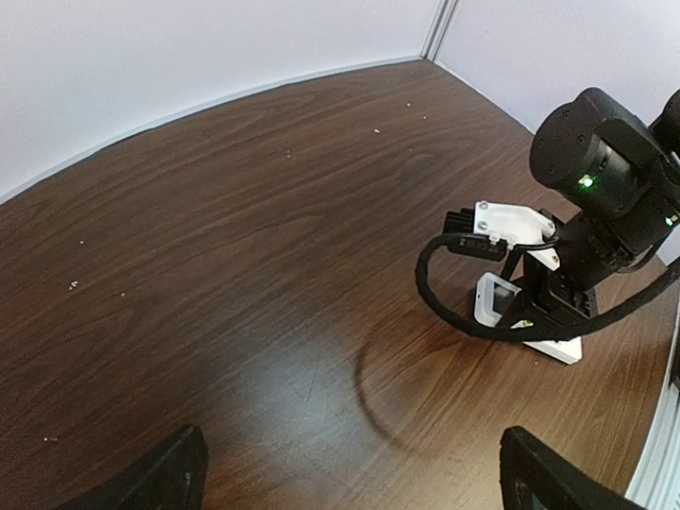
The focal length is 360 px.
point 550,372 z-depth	31.9 cm.
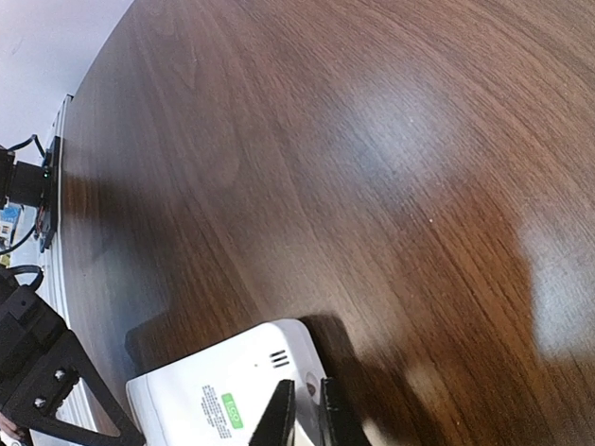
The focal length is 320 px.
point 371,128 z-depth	11.7 cm.
